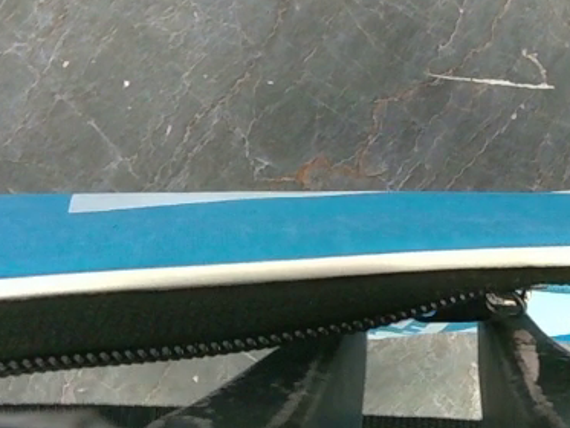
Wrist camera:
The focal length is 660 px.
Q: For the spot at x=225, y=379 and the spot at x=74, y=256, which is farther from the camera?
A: The spot at x=225, y=379 is farther.
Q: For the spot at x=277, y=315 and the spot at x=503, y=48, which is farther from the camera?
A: The spot at x=503, y=48 is farther.
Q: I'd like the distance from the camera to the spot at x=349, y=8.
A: About 32.4 cm from the camera.
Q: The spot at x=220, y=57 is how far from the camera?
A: Around 31.9 cm.
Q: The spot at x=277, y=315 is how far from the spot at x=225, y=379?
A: Looks like 21.2 cm.
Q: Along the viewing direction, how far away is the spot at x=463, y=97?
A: 32.2 cm.
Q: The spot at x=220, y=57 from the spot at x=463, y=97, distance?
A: My estimate is 11.8 cm.
